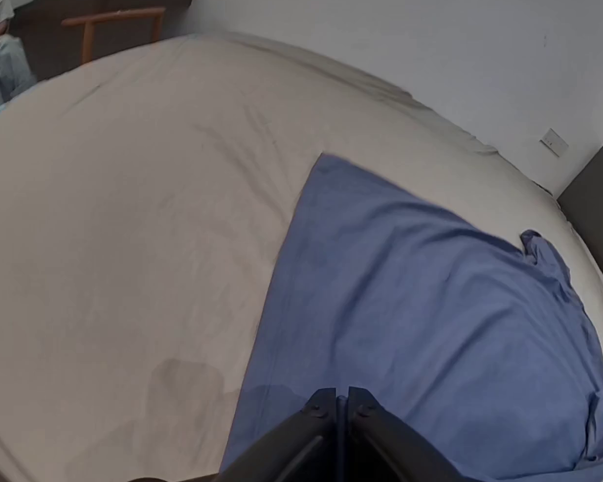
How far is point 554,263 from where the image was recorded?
45.0cm

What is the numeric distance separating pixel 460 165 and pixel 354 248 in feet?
1.86

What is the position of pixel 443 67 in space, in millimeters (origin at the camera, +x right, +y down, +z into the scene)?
(603, -820, 1010)

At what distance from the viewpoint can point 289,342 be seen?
8.28 inches

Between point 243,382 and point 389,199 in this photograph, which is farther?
point 389,199

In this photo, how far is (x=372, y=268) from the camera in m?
0.29

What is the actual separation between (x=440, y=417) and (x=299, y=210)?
26.0 cm

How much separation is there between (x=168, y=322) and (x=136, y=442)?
93 millimetres

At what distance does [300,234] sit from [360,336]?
123mm

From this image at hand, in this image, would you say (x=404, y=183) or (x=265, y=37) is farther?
(x=265, y=37)

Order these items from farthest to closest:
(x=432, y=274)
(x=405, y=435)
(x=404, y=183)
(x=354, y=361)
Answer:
(x=404, y=183) → (x=432, y=274) → (x=354, y=361) → (x=405, y=435)

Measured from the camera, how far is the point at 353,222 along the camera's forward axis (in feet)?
1.10

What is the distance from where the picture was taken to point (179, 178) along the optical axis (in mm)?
304

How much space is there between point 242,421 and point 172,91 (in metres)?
0.55

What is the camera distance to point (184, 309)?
207 millimetres

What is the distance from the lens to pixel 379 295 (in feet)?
0.88

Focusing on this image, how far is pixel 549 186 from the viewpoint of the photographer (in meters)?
1.15

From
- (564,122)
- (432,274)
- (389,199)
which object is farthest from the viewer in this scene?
(564,122)

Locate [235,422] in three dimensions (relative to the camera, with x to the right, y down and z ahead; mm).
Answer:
(-49, 121, 161)

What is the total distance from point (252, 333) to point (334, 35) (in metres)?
1.34

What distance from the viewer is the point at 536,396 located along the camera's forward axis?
0.722 feet

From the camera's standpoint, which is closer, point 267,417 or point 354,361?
point 267,417

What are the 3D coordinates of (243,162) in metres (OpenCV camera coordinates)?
(-0.077, -0.104, 0.356)
